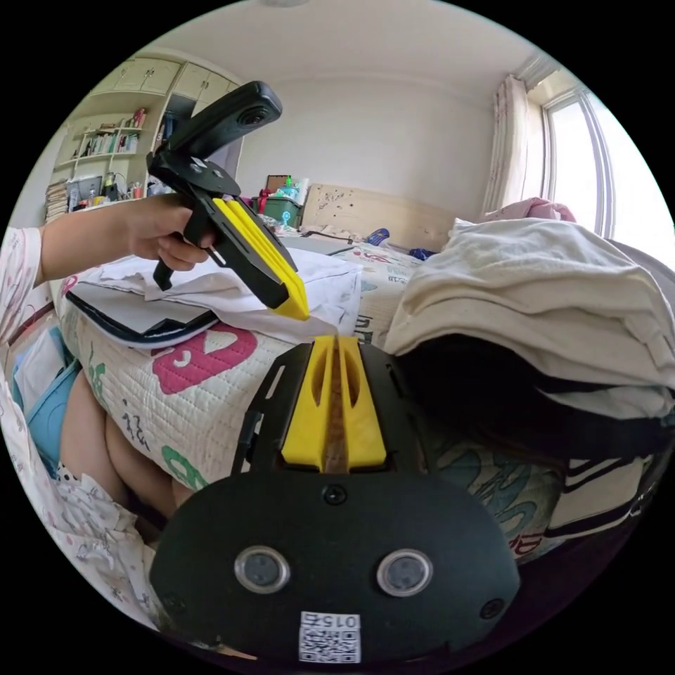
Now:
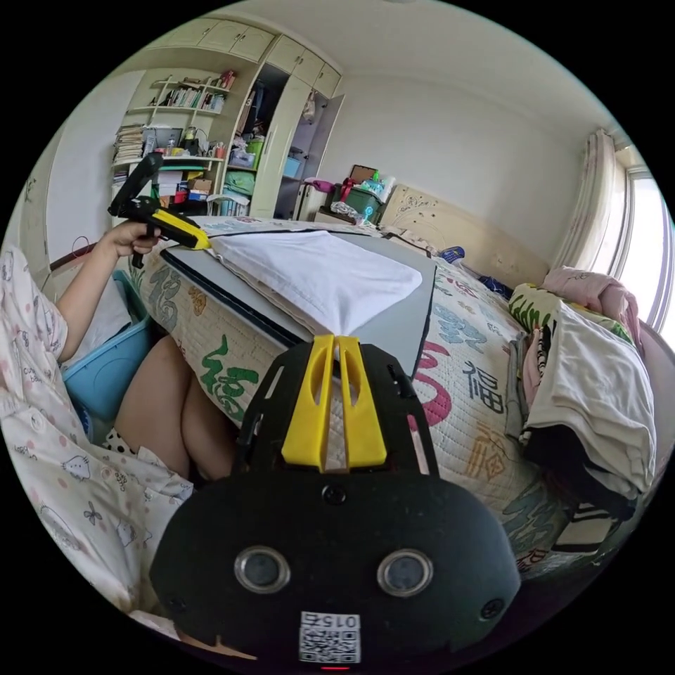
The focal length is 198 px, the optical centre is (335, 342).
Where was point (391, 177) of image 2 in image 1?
[305, 179]
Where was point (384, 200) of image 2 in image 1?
[301, 203]
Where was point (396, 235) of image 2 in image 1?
[316, 232]
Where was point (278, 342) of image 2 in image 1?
[101, 330]
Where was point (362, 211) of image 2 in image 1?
[280, 218]
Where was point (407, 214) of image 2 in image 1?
[326, 210]
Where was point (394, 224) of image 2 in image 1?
[315, 223]
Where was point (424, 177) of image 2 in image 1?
[336, 171]
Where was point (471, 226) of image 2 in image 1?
[390, 206]
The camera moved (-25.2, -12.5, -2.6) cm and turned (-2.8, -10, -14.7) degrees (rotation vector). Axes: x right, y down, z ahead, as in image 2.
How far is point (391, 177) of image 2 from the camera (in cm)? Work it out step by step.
Match in image 1: (305, 179)
Lens distortion: too large to triangulate
Depth ≈ 243.1 cm
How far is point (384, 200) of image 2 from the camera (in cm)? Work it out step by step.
Match in image 1: (301, 203)
Lens distortion: too large to triangulate
Depth ≈ 259.8 cm
